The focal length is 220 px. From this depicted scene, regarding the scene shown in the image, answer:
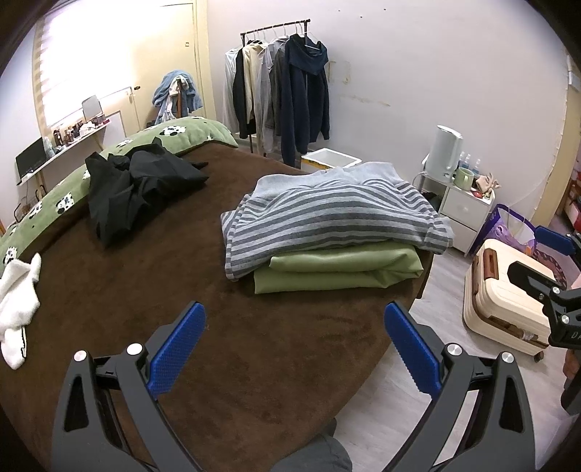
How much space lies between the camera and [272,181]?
47.4cm

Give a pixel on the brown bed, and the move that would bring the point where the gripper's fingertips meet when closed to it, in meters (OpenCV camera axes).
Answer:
(109, 290), offset (-0.406, 0.076, 0.232)

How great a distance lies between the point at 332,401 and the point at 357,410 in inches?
17.97

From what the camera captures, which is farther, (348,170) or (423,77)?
(423,77)

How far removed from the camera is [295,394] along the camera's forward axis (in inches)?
9.33

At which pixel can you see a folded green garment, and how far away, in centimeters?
(337, 272), 34.0 centimeters

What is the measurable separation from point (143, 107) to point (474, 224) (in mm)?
2794

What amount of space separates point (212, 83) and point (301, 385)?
110.08 inches

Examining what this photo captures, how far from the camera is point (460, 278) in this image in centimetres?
86.1

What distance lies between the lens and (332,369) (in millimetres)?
259

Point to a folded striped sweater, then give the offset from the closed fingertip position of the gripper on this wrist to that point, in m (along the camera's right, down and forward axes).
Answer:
(326, 214), offset (0.050, -0.072, 0.185)

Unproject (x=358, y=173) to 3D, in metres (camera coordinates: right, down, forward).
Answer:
(0.139, -0.141, 0.438)

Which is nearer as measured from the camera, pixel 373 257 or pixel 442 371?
pixel 442 371

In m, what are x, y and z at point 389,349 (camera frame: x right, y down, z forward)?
(0.343, 0.383, 0.666)

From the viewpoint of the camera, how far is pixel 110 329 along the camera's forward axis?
11.63 inches

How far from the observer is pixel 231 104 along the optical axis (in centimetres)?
130.1

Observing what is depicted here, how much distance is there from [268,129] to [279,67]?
0.407 m

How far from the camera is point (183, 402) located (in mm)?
220

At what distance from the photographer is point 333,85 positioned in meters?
1.214
